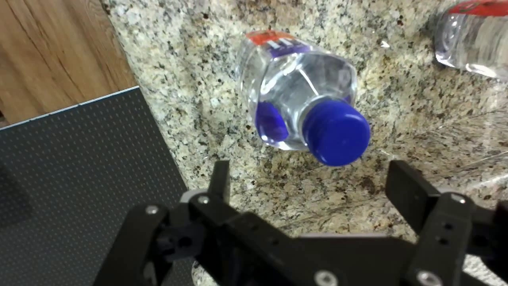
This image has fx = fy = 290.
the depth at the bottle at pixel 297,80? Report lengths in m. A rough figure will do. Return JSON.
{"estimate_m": 0.16}
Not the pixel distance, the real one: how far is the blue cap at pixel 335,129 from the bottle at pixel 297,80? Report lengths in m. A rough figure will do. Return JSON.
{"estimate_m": 0.04}
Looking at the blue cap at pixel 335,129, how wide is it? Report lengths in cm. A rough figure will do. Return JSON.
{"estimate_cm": 3}
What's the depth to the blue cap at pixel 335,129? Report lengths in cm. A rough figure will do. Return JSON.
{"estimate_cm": 13}
